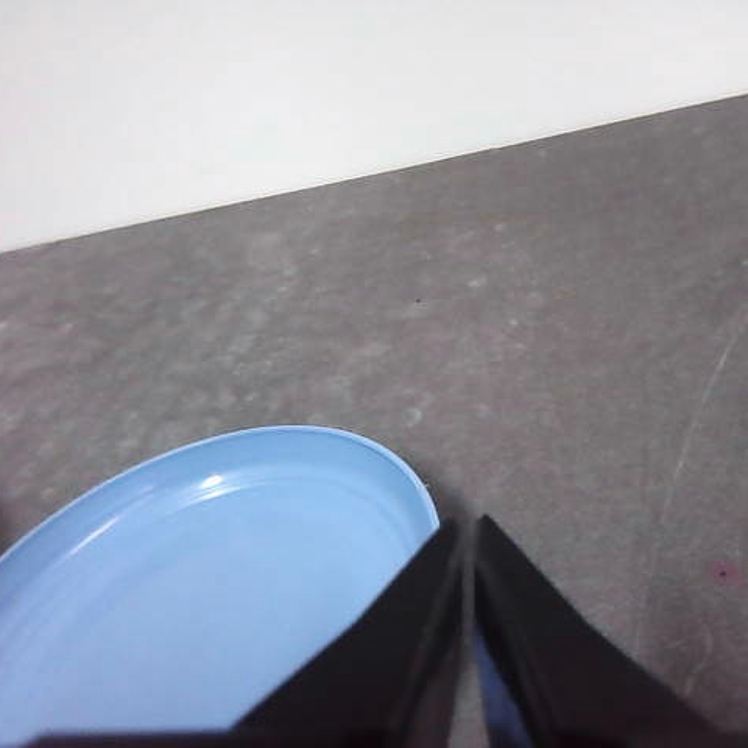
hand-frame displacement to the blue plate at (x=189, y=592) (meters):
left by 0.113, down by 0.116 and forward by 0.132
